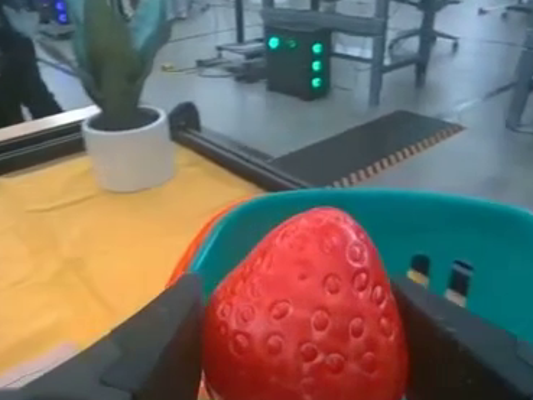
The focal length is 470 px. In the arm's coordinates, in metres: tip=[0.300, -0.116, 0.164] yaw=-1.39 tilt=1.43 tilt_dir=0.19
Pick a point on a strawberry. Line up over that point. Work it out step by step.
Strawberry: at (304, 334)
Going straight down, the gripper lands at: (294, 310)
Offset right in the picture ≈ 0.001 m
Offset up in the picture ≈ -0.019 m
Picture right, in the arm's axes = (cos(yaw), sin(yaw)) = (cos(-1.39), sin(-1.39)) = (0.180, -0.984)
Picture up, in the arm's axes = (-sin(yaw), cos(yaw)) = (0.984, 0.180)
Move = offset right × picture right + offset up × picture up = 0.001 × (0.180, -0.984) + (-0.019) × (0.984, 0.180) = (-0.019, -0.004) m
Goal = tip + move = (0.300, -0.116) + (-0.019, -0.004) = (0.281, -0.120) m
Distance to move = √((-0.019)² + (-0.004)²) = 0.019 m
Lined up before moving (within 0.02 m)? 0.019 < 0.02, so yes
